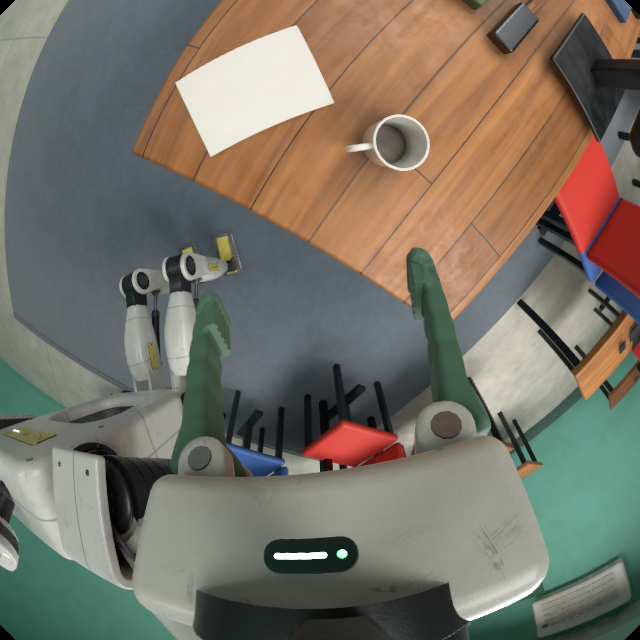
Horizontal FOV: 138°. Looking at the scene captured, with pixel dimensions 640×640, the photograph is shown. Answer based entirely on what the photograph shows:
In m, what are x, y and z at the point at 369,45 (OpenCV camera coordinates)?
(0.087, -0.480, 0.281)

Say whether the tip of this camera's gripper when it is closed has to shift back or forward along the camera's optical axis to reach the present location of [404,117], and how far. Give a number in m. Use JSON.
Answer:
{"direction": "forward", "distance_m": 0.121}

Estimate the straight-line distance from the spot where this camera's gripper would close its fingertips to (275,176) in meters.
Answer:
0.354

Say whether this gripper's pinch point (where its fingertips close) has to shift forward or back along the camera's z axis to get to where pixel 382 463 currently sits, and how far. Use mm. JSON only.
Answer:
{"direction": "back", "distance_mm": 121}

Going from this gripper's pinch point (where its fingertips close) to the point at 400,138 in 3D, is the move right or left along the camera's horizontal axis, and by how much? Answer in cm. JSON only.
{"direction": "right", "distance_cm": 14.9}

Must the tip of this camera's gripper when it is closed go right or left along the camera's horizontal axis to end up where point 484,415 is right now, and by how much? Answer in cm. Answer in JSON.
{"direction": "right", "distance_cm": 5.4}

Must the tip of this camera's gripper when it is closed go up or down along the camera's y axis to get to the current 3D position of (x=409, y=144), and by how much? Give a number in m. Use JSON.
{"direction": "up", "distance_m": 0.288}

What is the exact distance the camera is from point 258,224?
1.173 metres

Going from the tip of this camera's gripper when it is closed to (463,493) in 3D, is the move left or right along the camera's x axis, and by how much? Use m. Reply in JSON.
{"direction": "right", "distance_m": 0.034}

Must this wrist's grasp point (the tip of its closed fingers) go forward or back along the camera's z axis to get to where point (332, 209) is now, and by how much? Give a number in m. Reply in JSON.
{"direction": "forward", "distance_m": 0.294}

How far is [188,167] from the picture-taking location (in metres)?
0.400

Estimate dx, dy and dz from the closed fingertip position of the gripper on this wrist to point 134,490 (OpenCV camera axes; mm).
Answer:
(-195, 204, 20)

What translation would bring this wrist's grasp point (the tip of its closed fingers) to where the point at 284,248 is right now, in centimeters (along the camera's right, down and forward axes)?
(-16.8, -32.5, 107.5)

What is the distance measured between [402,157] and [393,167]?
0.101 metres

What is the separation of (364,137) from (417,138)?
0.296 ft

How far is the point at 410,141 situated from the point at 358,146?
119 mm

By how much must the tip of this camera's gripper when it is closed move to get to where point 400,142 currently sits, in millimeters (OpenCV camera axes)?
(149, -298, 215)

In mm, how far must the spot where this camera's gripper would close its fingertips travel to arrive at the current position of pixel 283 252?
1143

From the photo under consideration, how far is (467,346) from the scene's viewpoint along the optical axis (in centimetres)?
169.3

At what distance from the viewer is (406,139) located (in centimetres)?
38.3
